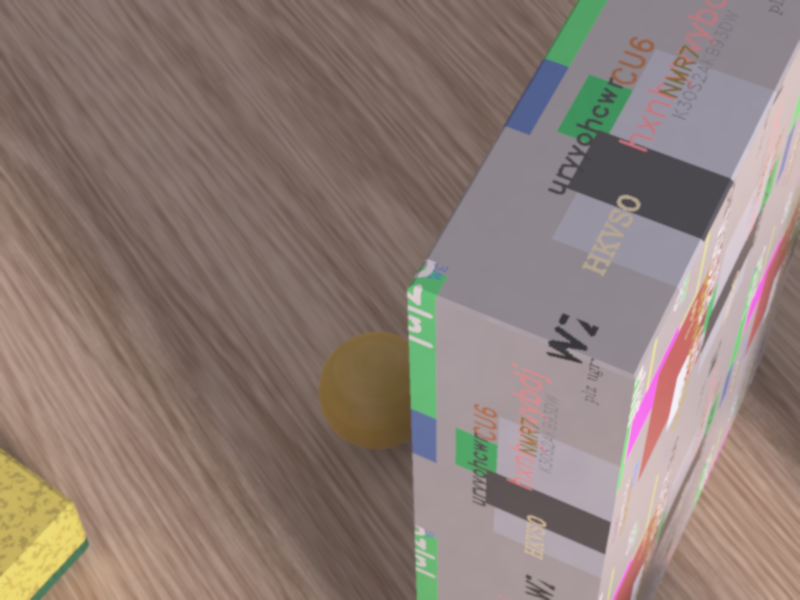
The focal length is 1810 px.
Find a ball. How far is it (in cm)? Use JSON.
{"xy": [368, 390], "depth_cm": 63.8}
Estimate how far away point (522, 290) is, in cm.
38.4
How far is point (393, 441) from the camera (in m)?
0.649
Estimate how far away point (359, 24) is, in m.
0.785
